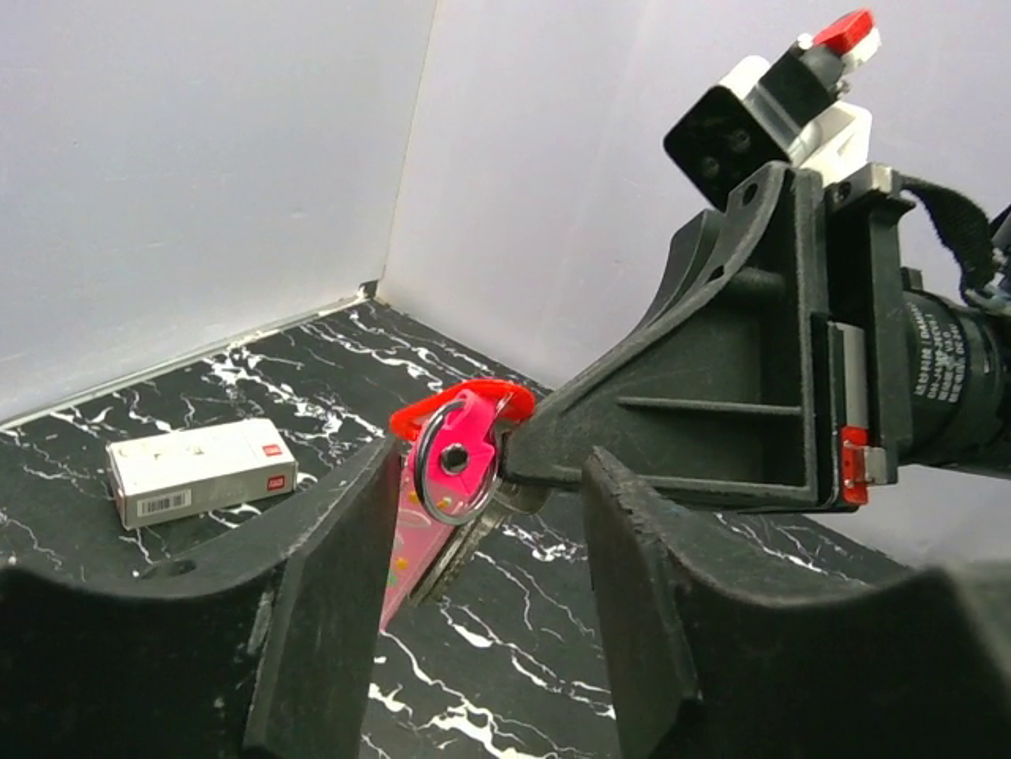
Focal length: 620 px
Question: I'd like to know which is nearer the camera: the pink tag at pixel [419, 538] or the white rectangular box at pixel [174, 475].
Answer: The pink tag

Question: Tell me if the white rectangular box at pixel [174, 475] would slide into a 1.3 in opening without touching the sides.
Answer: Nope

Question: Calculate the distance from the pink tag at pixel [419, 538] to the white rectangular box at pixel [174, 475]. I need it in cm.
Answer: 32.4 cm

